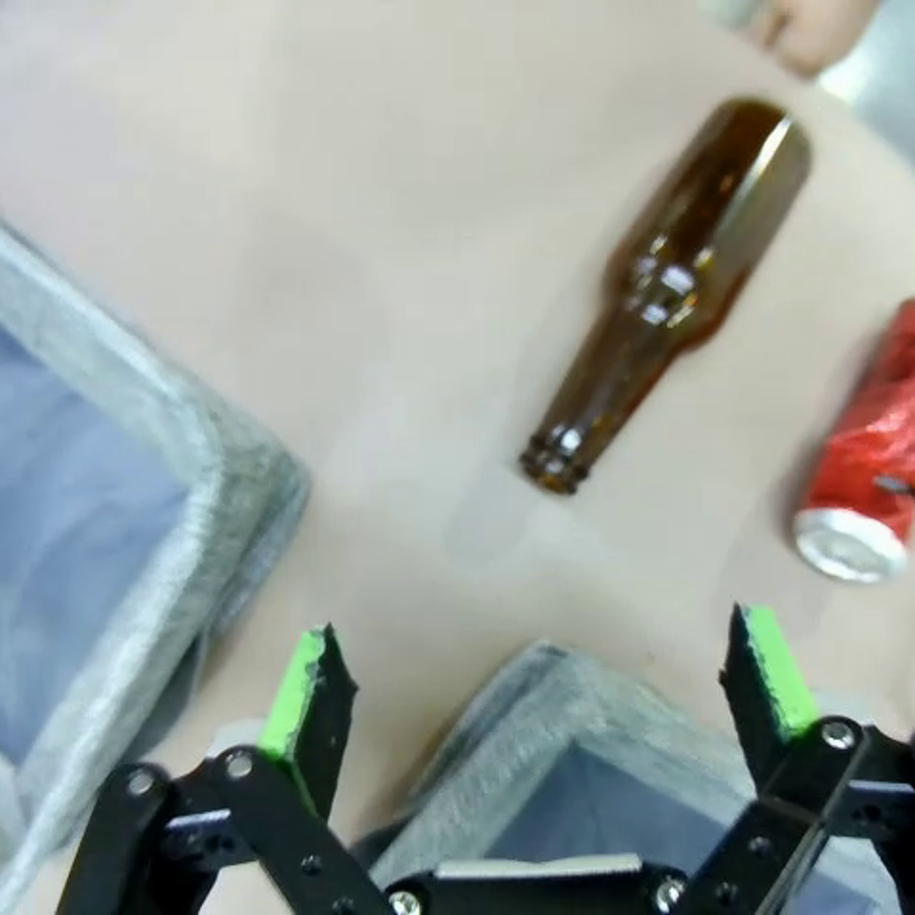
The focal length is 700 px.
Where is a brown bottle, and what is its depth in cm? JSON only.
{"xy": [668, 286], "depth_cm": 25.1}
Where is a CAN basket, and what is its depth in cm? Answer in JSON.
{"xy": [498, 721], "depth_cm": 24.7}
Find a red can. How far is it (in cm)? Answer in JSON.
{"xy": [887, 439], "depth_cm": 25.9}
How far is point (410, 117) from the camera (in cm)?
29.1
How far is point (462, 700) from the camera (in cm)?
26.9
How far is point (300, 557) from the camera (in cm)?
26.6
